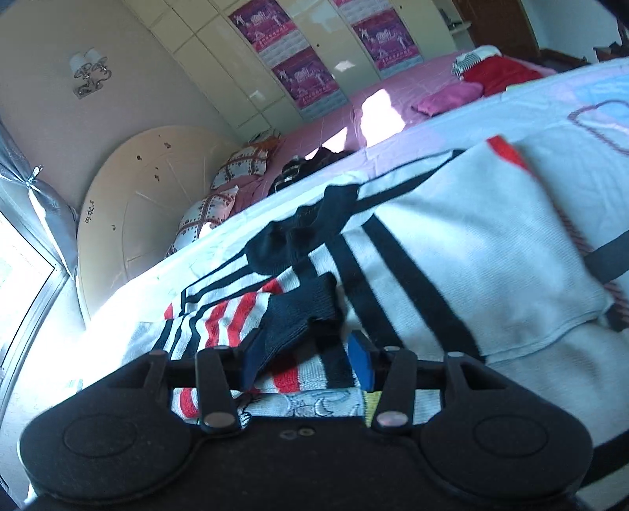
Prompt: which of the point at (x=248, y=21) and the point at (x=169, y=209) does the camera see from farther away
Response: the point at (x=248, y=21)

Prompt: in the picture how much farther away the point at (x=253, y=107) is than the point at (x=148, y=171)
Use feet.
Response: 2.8 ft

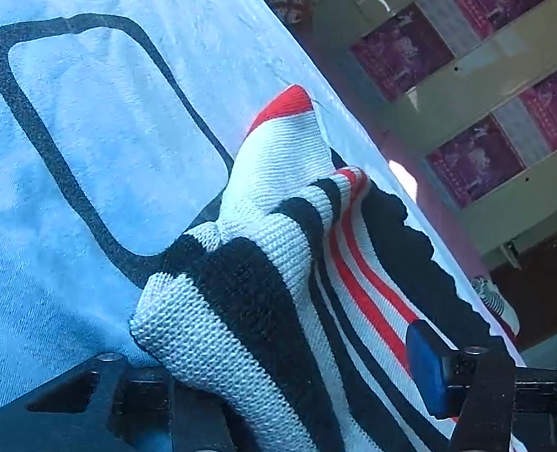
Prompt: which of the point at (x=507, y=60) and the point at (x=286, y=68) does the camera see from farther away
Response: the point at (x=507, y=60)

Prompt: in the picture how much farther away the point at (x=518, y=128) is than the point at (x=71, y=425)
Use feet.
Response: 7.3 ft

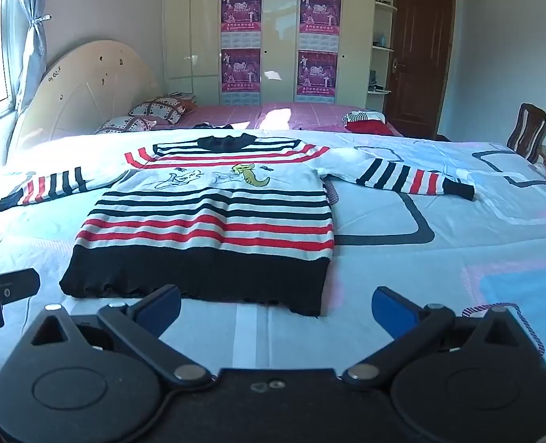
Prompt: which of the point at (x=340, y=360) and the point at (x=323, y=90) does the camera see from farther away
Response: the point at (x=323, y=90)

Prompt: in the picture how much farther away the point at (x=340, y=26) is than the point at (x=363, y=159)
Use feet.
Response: 5.5 ft

